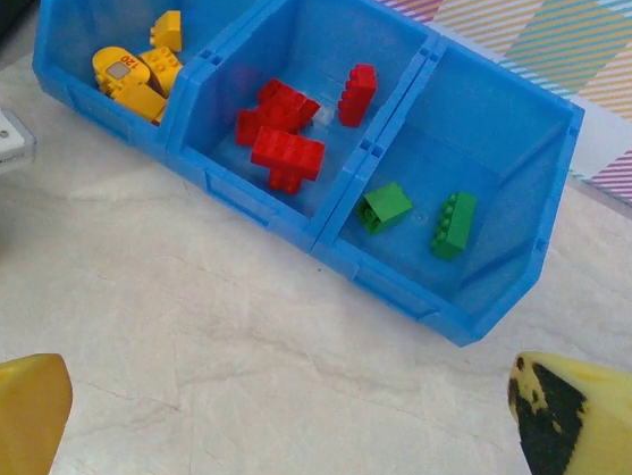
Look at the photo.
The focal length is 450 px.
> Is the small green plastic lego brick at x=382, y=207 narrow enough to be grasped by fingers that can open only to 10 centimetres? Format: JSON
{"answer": true}
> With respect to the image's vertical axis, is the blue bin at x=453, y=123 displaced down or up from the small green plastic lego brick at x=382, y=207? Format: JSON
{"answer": "up"}
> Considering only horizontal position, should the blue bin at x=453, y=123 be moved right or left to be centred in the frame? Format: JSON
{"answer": "left"}
